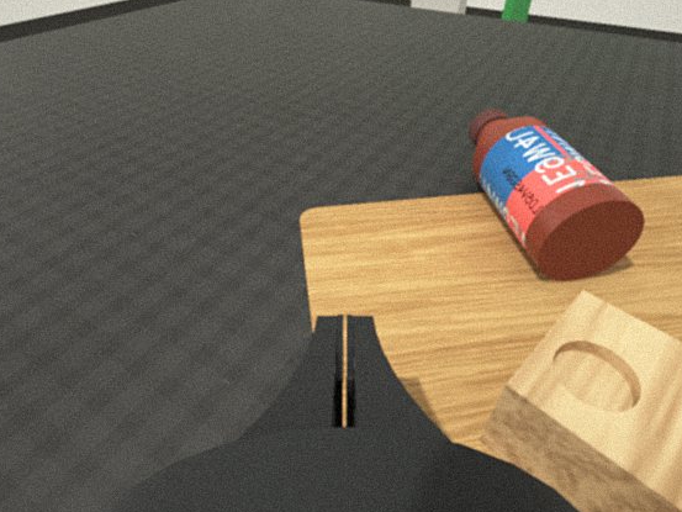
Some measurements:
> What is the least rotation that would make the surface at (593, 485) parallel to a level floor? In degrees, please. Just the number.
90
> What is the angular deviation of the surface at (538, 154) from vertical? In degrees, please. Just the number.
66
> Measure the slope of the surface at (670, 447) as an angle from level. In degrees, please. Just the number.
0
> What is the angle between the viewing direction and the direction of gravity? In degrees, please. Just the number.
48
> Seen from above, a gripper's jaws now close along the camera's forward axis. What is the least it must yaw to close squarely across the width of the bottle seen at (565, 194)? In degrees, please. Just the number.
83
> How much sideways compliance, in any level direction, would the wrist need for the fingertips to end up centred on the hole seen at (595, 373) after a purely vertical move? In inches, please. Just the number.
3.4
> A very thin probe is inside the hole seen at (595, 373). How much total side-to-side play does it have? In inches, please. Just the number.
1.1
